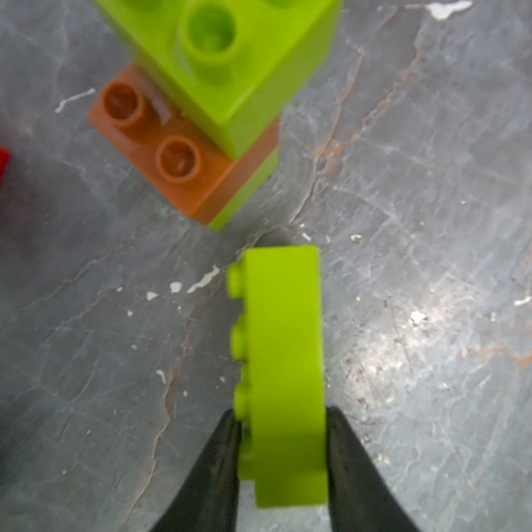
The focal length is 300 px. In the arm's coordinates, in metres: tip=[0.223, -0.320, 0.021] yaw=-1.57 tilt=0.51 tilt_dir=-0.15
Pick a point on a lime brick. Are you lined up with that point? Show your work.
Lime brick: pixel (281, 359)
Where the gripper would land: (280, 436)
Error right in the picture: about -0.001 m
Error up in the picture: about 0.026 m
Picture right, in the arm's axes = (cos(yaw), sin(yaw)) = (cos(-1.57), sin(-1.57)) = (0.001, -1.000)
Picture up, in the arm's axes = (-sin(yaw), cos(yaw)) = (1.000, 0.001)
Move = error right * picture right + error up * picture up = -0.001 * (0.001, -1.000) + 0.026 * (1.000, 0.001) = (0.026, 0.001) m
Goal = tip + move = (0.223, -0.320) + (0.026, 0.001) = (0.249, -0.319) m
Distance to move = sqrt(0.026^2 + 0.001^2) = 0.026 m
Lined up (within 0.02 m)? 0.026 >= 0.02, so no
